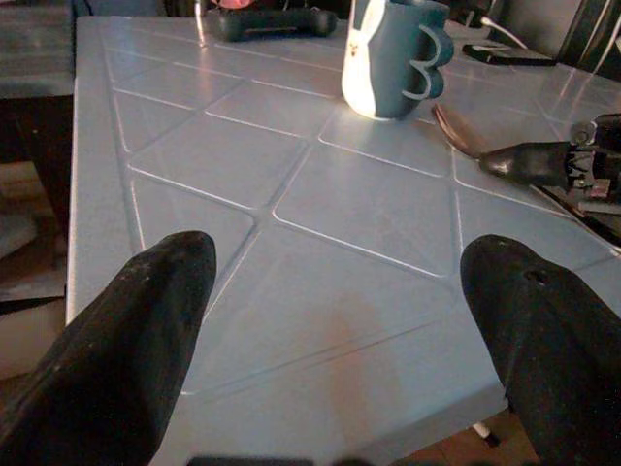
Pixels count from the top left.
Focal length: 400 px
Can you tell how far the point at (543, 437) is from the camera?
[A] 6.9 centimetres [B] 4.1 centimetres
A
Which sits in front relative to the camera, the point at (540, 101) or the point at (239, 446)?
[A] the point at (540, 101) [B] the point at (239, 446)
B
Which is closer to where the photo was taken from, the point at (349, 380) or the point at (295, 276)?
[A] the point at (349, 380) [B] the point at (295, 276)
A
Estimate the distance from the camera to the point at (81, 222).
[A] 20.3 centimetres [B] 34.4 centimetres [C] 58.2 centimetres [D] 12.0 centimetres
A
What's the camera depth reading for the point at (28, 89)?
[A] 35.1 centimetres [B] 5.1 centimetres [C] 18.4 centimetres [D] 9.7 centimetres
A
